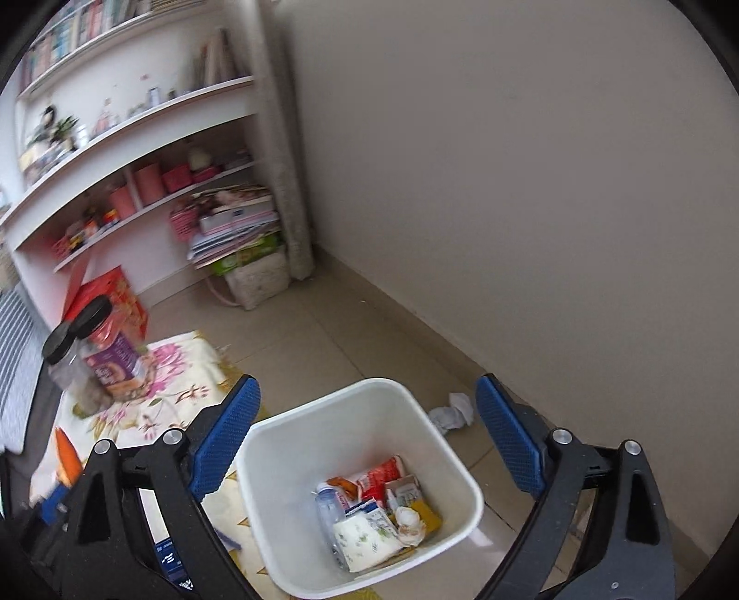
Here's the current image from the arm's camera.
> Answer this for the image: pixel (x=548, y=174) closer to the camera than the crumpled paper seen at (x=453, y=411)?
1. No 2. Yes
2
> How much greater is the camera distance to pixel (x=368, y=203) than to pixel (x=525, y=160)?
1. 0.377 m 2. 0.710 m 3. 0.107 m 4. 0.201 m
1
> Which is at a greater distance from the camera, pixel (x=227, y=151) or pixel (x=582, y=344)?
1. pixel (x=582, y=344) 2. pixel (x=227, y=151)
2
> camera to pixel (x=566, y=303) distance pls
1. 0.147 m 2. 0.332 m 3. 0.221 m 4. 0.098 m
2
